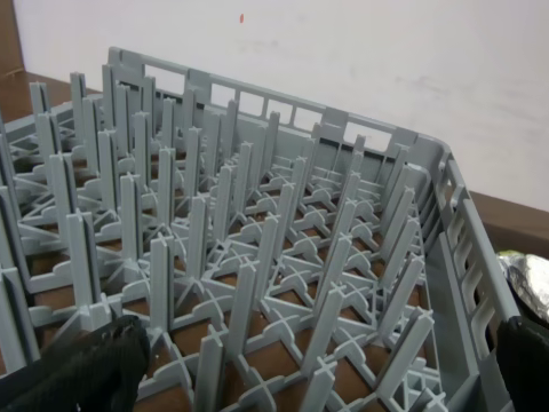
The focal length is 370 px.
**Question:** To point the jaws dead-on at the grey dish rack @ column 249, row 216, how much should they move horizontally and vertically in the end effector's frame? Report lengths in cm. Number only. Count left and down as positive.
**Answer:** (7.5, 11.6)

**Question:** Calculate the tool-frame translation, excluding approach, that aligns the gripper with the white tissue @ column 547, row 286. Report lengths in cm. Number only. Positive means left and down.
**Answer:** (-23.4, 16.8)

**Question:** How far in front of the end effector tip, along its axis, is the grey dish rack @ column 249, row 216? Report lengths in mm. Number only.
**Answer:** 288

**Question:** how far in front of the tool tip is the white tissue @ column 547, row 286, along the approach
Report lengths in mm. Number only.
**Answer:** 233

